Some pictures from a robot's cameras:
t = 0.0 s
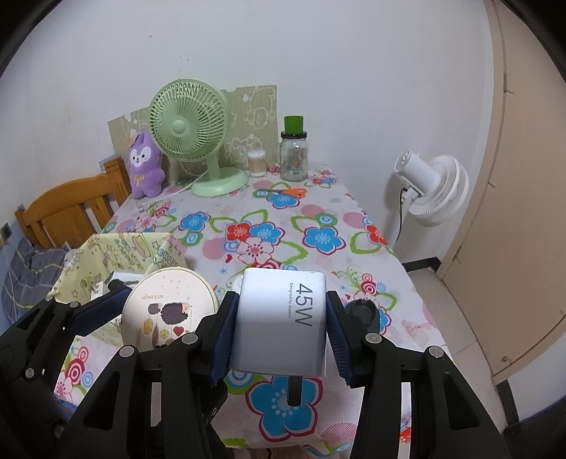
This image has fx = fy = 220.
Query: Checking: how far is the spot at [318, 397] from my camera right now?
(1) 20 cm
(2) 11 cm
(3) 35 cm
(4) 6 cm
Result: 1
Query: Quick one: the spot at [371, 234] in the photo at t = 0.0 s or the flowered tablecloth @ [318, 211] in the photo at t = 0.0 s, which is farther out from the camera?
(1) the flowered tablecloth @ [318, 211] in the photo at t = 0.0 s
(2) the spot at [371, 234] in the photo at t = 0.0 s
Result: 1
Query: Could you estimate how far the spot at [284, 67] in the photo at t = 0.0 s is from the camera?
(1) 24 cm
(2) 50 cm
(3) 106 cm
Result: 2
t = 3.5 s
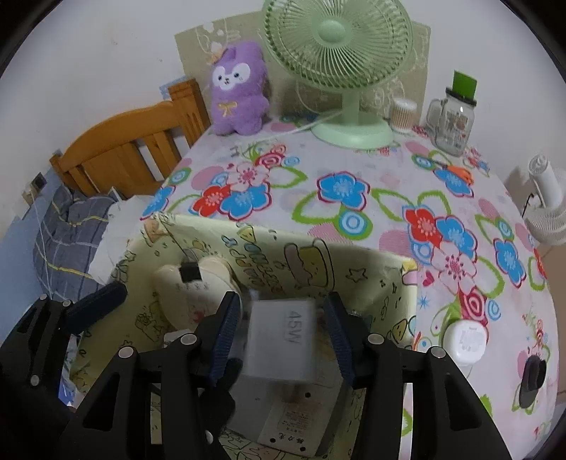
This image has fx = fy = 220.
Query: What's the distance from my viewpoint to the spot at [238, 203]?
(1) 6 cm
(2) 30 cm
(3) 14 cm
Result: 2
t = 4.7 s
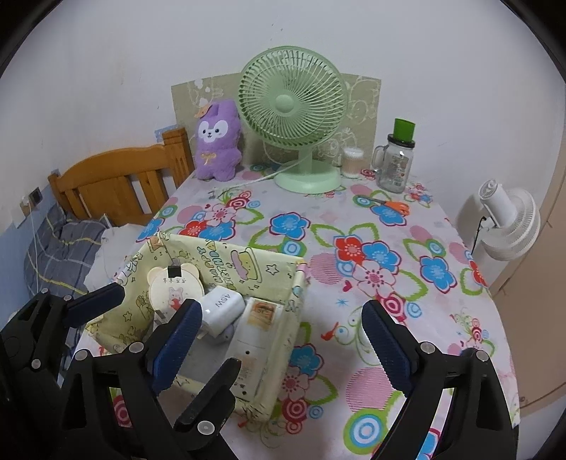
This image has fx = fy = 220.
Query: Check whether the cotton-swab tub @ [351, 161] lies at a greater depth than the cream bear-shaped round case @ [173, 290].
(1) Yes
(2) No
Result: 1
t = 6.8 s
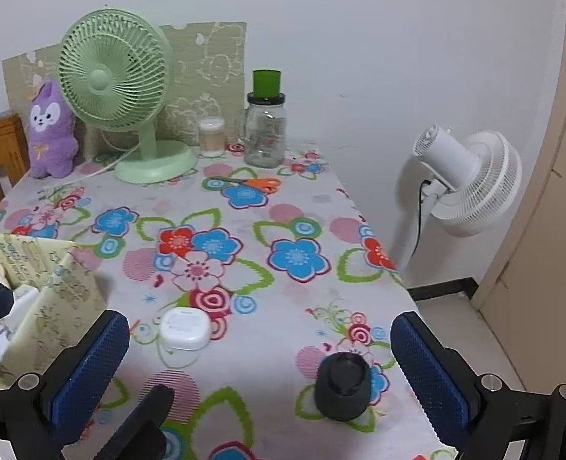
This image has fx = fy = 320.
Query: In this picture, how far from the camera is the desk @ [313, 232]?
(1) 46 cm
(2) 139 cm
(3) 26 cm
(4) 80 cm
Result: 1
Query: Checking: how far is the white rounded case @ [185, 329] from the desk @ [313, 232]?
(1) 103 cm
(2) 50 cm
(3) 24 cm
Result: 3
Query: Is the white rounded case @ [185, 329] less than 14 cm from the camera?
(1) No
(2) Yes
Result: 1
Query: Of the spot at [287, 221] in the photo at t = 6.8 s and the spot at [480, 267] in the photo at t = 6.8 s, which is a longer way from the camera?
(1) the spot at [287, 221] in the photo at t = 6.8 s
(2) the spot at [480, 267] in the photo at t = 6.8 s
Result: 2
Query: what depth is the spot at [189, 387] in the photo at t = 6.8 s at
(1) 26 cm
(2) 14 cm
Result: 1
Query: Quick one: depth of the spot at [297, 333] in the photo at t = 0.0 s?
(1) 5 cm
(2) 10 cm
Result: 2
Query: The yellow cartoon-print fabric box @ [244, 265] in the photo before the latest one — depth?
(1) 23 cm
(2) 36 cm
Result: 1
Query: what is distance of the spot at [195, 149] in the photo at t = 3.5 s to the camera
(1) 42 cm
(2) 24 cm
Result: 1
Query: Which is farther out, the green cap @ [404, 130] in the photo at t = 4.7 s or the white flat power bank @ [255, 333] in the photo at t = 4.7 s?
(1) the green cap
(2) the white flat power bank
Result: 1
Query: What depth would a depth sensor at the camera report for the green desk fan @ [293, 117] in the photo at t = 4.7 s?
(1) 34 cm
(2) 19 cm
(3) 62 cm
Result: 1
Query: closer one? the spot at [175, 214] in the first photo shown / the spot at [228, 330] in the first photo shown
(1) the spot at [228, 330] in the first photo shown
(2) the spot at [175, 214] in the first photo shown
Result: 1
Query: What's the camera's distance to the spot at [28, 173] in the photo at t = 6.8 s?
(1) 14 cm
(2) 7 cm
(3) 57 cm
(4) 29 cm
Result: 3
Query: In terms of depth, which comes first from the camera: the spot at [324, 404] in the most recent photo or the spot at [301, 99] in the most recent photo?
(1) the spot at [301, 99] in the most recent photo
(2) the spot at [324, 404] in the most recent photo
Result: 2
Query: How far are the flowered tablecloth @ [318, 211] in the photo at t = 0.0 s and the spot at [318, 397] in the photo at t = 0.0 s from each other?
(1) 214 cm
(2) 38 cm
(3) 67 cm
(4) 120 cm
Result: 2
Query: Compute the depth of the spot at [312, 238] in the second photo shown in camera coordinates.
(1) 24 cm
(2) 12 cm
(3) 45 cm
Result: 2
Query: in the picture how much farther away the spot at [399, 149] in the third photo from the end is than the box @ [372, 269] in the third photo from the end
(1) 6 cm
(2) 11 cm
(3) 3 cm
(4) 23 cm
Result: 4
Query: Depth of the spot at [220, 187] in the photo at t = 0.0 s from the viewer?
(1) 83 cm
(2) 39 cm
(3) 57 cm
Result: 3
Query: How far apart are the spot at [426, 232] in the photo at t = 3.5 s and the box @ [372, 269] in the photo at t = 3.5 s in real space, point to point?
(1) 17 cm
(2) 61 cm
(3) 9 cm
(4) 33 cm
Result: 1
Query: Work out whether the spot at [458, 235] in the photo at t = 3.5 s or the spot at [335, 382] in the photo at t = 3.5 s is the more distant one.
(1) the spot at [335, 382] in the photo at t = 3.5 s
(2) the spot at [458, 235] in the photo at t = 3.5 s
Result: 2
